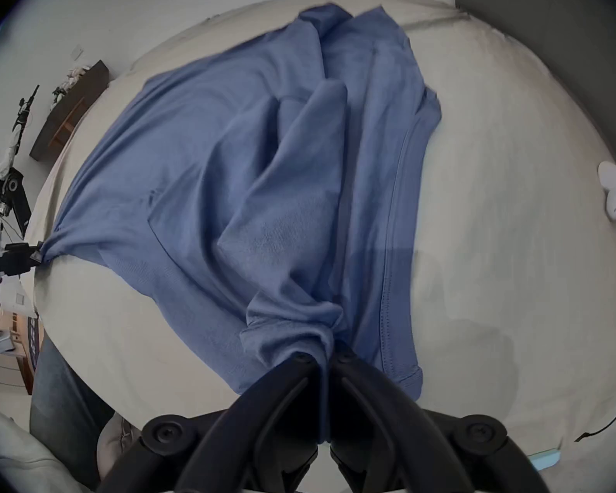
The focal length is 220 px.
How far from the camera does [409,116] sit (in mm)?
153

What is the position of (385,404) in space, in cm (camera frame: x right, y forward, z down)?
(2.4, 5.5, 5.0)

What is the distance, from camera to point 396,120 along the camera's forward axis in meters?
0.15

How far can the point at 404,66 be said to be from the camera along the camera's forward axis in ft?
0.53

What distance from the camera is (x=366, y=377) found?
70mm

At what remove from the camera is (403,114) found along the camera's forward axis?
6.05 inches

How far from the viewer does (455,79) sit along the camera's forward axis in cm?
15.2

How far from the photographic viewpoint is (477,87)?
0.14m

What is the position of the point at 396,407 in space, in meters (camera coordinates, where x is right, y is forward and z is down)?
(0.027, 0.053, 0.051)

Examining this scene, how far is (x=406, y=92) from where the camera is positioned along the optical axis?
155 millimetres

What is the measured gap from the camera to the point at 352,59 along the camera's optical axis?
188 millimetres

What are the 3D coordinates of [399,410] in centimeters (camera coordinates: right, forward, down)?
(2.8, 5.2, 5.0)
